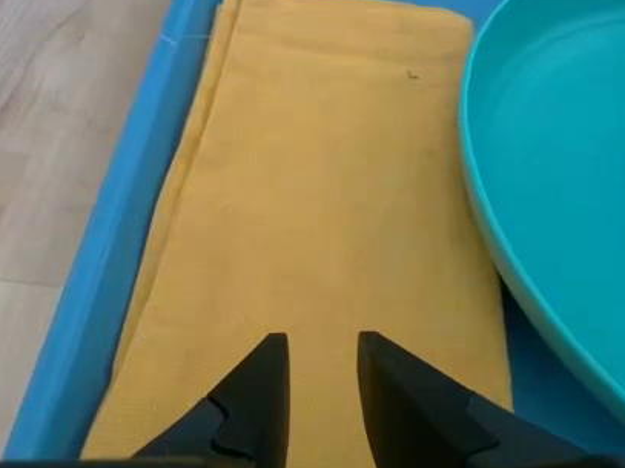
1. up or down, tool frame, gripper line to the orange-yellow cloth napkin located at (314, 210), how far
Up by 0.5 in
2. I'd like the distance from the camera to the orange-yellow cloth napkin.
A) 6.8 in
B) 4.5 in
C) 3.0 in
A
